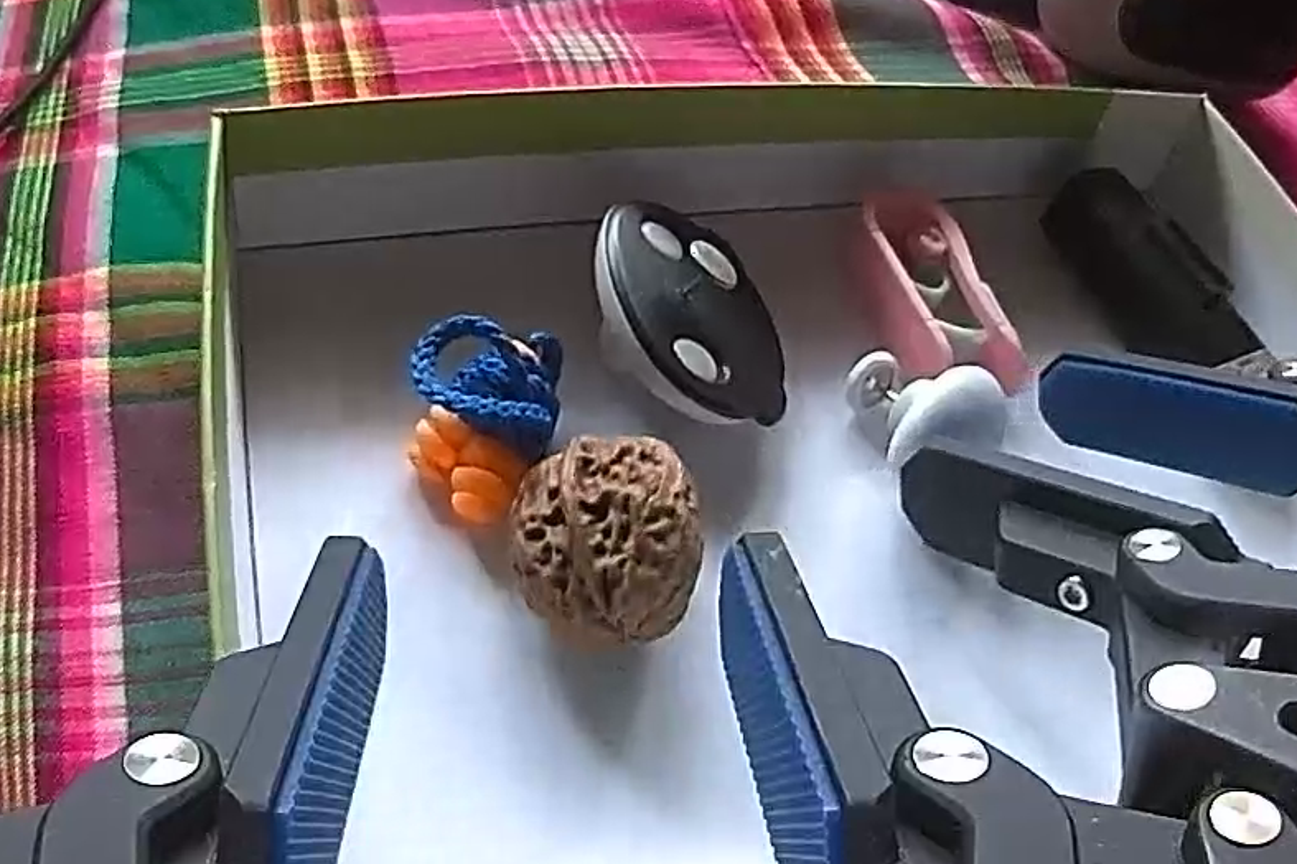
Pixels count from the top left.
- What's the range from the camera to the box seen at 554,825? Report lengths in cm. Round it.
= 13
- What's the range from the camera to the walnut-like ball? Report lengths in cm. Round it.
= 14
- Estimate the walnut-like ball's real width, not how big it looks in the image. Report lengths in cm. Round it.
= 3
